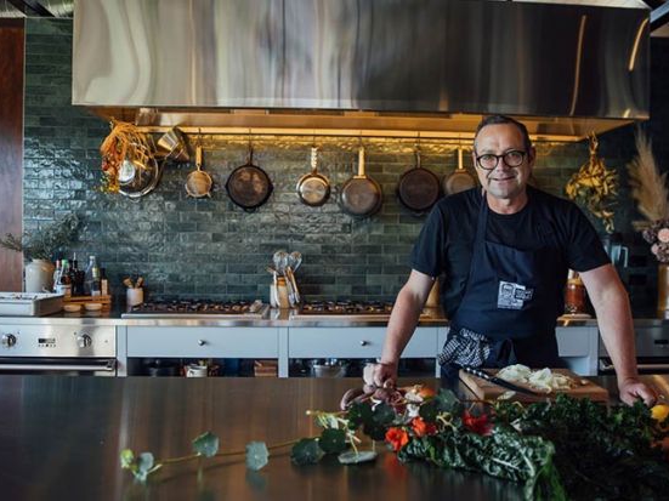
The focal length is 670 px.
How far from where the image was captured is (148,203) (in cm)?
462

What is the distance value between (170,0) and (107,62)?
483 millimetres

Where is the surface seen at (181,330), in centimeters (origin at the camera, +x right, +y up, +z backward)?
(-87, -46, -390)

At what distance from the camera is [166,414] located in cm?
184

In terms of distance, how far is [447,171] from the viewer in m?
4.66

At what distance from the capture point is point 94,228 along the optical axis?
4615mm

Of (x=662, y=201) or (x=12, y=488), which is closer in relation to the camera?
(x=12, y=488)

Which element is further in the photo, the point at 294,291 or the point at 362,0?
the point at 294,291

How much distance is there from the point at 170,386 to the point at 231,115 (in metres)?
2.39

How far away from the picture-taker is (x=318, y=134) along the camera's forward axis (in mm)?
4594

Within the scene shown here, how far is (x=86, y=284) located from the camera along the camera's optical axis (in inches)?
179

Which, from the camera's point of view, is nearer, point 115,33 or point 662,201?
point 115,33

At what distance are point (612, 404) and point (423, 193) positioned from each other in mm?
2854

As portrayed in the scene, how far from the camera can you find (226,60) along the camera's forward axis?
373 cm

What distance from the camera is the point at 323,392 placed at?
2.10 meters

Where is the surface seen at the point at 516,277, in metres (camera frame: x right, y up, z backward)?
(0.69, -0.10, -2.53)

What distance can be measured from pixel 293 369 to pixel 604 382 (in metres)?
2.26

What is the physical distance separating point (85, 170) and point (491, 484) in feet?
12.9

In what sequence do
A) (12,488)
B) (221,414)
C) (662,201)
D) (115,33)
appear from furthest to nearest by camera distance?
(662,201)
(115,33)
(221,414)
(12,488)

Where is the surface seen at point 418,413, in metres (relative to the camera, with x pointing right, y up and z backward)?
(0.19, -0.36, -1.49)

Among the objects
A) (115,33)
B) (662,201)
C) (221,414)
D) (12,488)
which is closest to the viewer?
(12,488)

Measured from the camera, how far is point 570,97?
3.78 m

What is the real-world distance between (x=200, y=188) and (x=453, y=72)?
6.06 ft
